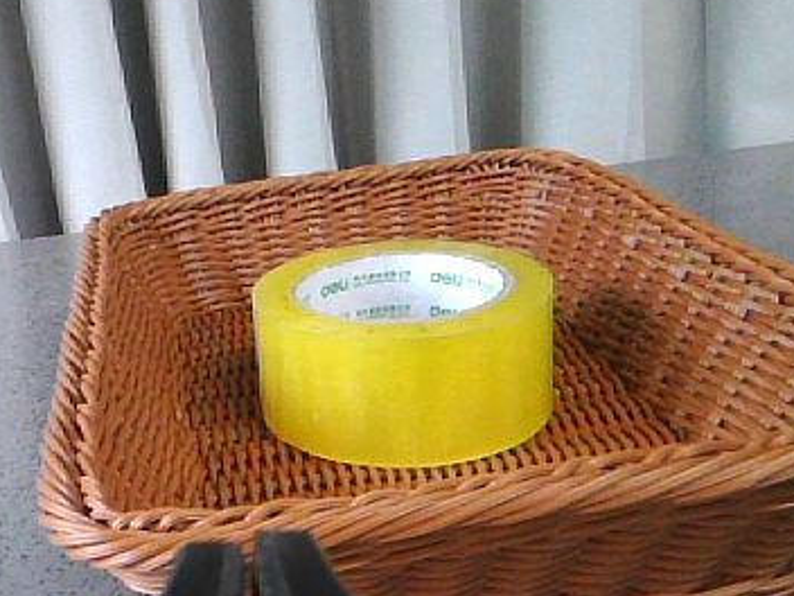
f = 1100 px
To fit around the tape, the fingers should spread 4.0 inches.
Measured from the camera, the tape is 14.0 inches away.
